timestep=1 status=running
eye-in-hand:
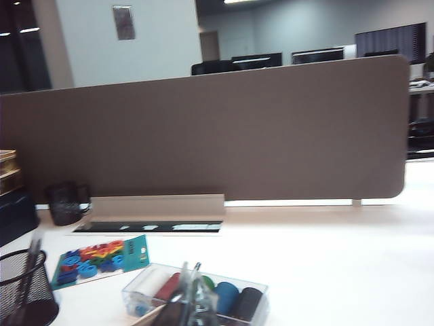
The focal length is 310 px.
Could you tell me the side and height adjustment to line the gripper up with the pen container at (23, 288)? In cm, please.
27.0 centimeters to the left, 29.3 centimeters down
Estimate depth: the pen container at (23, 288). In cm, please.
43.0 centimeters
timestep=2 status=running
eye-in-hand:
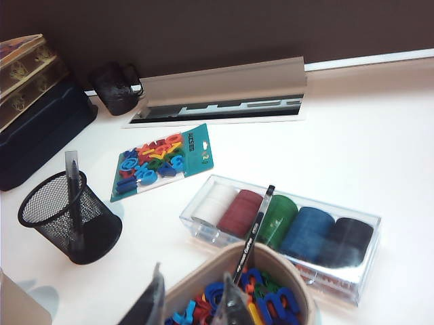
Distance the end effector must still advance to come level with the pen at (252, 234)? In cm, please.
15.7 centimeters
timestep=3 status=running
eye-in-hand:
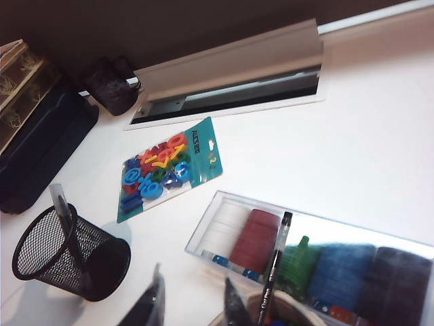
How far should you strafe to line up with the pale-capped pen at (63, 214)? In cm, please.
17.3 centimeters to the left
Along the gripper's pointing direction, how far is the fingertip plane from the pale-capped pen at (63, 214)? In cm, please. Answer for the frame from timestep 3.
20.2 centimeters
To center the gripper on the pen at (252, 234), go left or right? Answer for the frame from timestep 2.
Right
